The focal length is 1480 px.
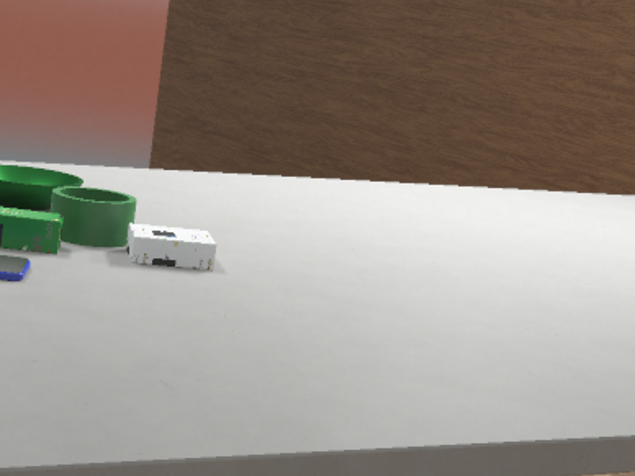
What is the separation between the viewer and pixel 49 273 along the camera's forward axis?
1.406 meters

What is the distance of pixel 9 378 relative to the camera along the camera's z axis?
1.058m

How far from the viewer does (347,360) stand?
1.243m

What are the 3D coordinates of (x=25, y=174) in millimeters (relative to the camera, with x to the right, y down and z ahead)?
(-357, -78, 1799)

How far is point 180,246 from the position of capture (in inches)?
59.61

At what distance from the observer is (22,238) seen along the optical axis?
149.0 cm

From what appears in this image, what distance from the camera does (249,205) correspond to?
6.484 feet

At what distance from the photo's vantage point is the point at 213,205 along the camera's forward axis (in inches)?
76.20

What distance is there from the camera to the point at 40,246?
1.493 metres

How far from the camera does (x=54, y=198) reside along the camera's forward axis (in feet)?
5.164
